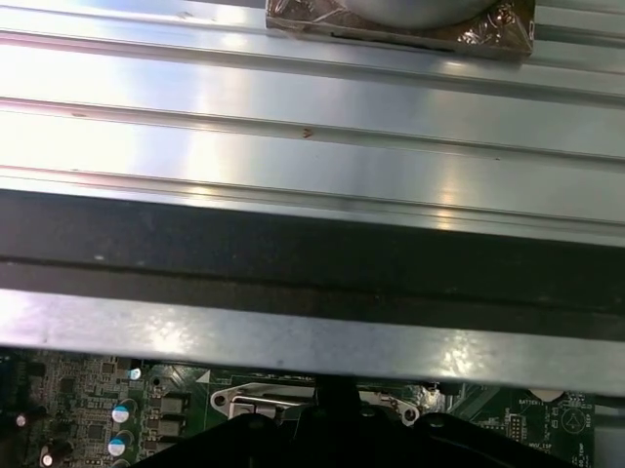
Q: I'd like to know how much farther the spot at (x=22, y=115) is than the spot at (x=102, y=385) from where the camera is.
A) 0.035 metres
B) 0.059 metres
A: A
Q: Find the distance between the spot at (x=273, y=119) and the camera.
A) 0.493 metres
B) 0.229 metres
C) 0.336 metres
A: B
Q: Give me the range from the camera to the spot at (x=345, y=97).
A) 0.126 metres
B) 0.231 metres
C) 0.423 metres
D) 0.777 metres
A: B
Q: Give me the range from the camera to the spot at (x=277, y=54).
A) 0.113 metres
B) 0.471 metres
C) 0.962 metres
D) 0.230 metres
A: D
